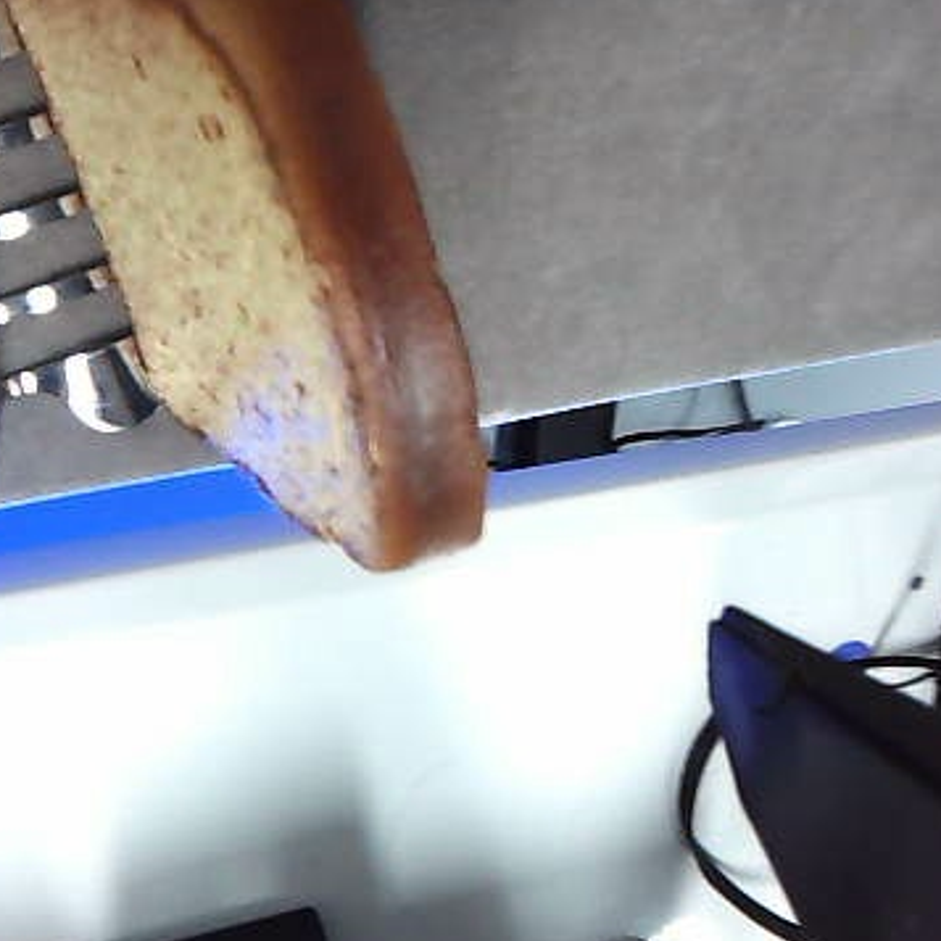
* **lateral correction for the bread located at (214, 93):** left
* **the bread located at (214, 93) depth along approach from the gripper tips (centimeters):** 5.2
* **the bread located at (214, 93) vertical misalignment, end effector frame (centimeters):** 5.5 up
